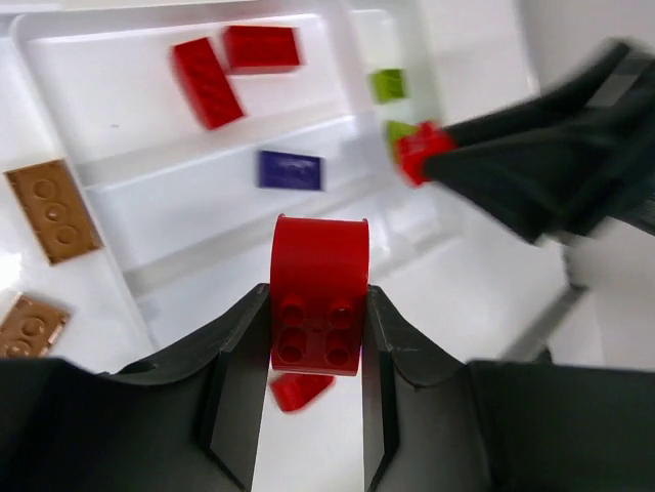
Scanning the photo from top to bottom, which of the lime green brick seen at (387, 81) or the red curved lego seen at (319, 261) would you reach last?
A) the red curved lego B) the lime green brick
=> A) the red curved lego
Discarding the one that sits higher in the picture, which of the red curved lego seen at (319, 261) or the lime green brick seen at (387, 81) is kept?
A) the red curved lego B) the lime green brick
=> A) the red curved lego
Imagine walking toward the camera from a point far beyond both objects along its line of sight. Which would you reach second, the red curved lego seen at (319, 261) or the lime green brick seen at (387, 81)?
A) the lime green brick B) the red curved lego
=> B) the red curved lego
